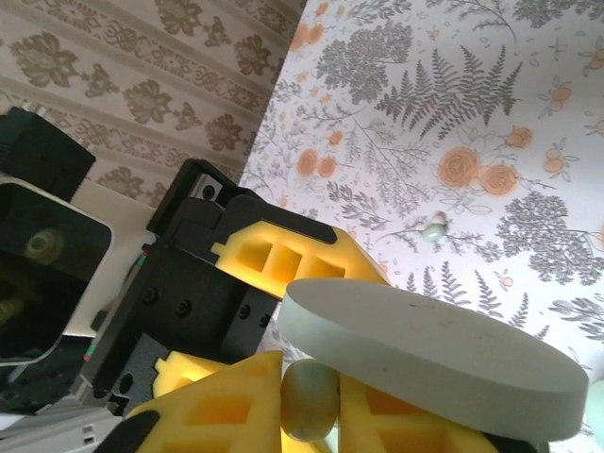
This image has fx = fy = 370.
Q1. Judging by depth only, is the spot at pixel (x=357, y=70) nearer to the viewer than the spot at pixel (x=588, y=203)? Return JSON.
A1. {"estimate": false}

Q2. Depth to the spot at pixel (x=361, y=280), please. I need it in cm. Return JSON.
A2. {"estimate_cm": 10.4}

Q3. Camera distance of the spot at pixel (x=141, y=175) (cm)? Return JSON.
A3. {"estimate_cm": 60.3}

